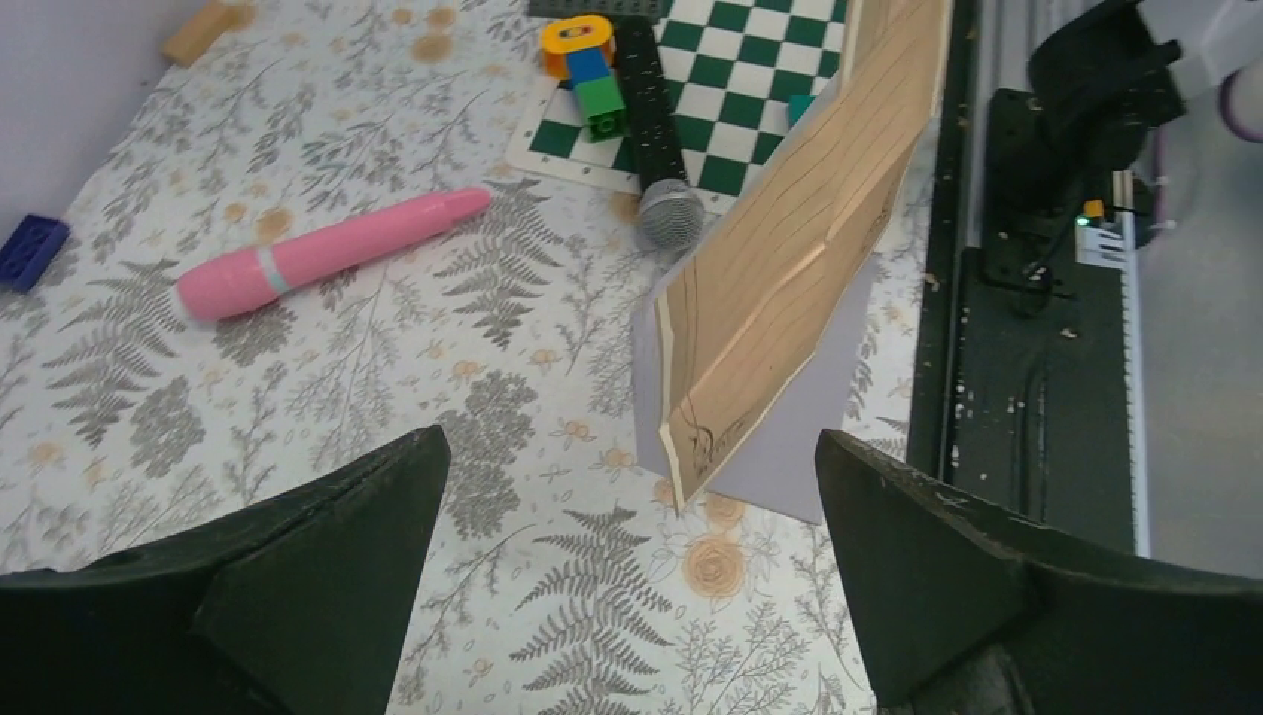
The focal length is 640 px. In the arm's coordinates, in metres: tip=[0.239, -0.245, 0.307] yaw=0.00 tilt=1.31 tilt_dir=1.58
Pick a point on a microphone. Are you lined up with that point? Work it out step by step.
Microphone: pixel (243, 279)
Going straight down, the gripper lands at: (643, 582)
Offset right in the image ≈ -0.289 m
Offset up in the image ≈ 0.204 m
Image right, in the arm's axes = (cos(yaw), sin(yaw)) = (cos(0.00), sin(0.00)) = (1.000, 0.000)
Image up, in the arm's axes = (-sin(yaw), cos(yaw)) = (0.000, 1.000)
Move = offset right × image right + offset up × image up = -0.289 × (1.000, 0.000) + 0.204 × (0.000, 1.000) = (-0.289, 0.204) m
New position = tip + move = (0.239, -0.245) + (-0.289, 0.204) = (-0.050, -0.041) m
Distance to move = √((-0.289)² + 0.204²) = 0.354 m
Lined up (within 0.02 m)? 0.354 ≥ 0.02, so no
